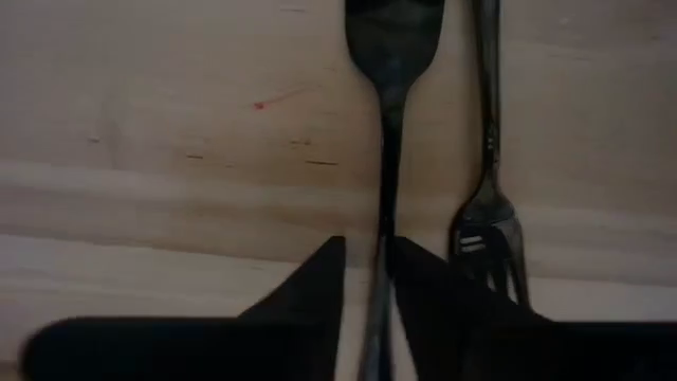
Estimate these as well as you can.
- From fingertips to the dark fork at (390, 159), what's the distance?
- It's 34mm.
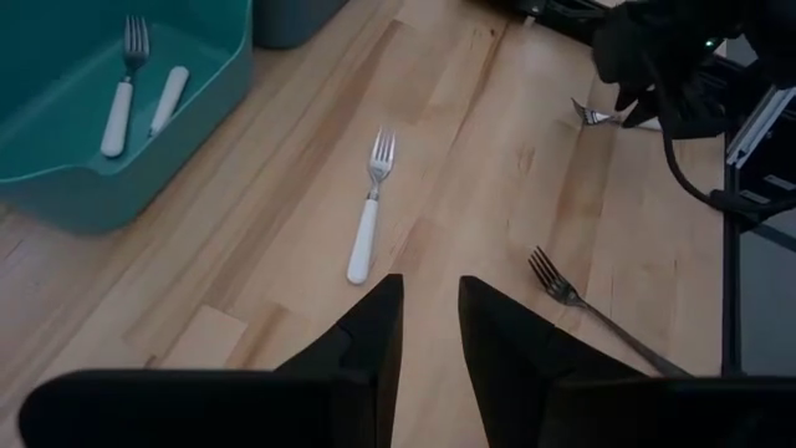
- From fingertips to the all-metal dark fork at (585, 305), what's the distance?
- It's 341mm.
